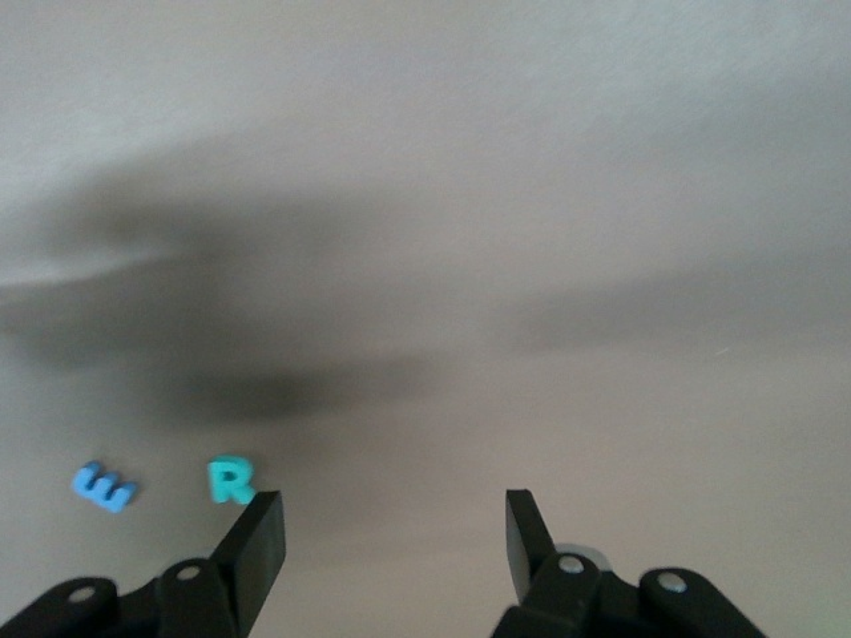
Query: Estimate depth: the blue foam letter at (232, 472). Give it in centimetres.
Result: 35.1 cm.
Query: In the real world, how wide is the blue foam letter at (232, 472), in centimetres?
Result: 2.6 cm.
